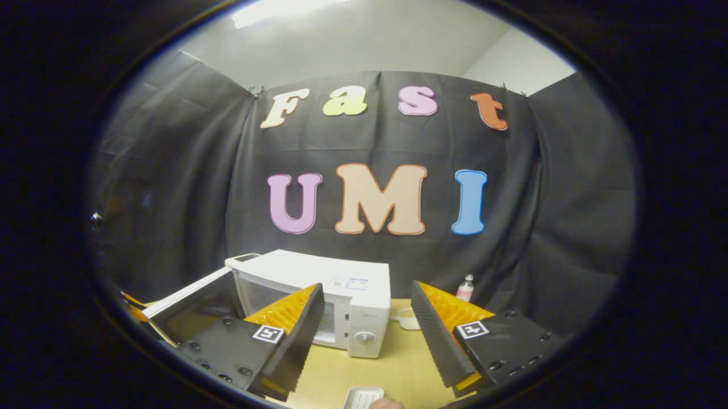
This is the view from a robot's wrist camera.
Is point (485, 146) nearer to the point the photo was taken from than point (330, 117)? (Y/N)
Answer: Y
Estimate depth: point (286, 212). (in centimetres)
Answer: 83.6 centimeters
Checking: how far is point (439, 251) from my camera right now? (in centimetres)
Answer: 74.9 centimeters
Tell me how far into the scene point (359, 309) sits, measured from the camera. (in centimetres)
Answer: 33.6 centimeters
